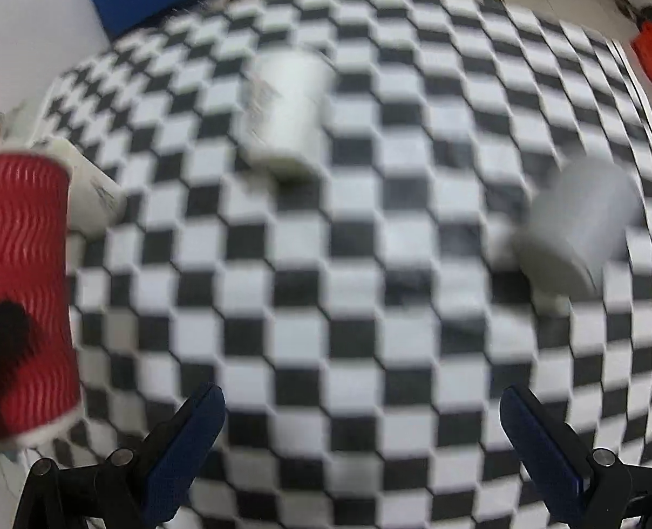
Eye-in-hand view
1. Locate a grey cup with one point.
(580, 226)
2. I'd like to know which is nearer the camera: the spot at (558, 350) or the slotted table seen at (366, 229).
no slotted table in view
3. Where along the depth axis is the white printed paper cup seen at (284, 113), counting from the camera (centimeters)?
21.2
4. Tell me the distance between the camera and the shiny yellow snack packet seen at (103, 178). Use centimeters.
shiny yellow snack packet not found
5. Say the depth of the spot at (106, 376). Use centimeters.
25.8
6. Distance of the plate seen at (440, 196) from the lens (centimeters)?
no plate in view
